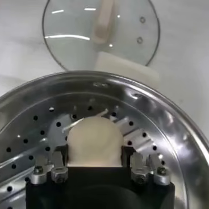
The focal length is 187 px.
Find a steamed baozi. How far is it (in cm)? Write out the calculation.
Location: (93, 142)
Opposite edges: (67, 141), (123, 141)
Span in the image = 123 - 67 = 56 px
Real span ≈ 6.9 cm
Depth = focal length · real span / span in the image = 187 · 6.9 / 56 = 23.0 cm
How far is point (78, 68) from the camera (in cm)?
42.4
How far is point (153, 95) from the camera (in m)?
0.22
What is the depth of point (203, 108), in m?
0.43
